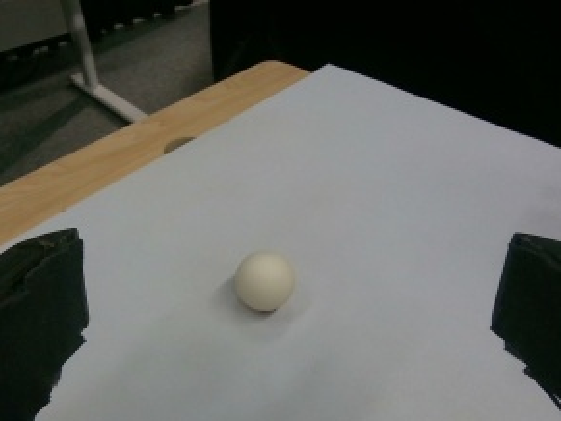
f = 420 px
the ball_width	40 mm
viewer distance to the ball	262 mm
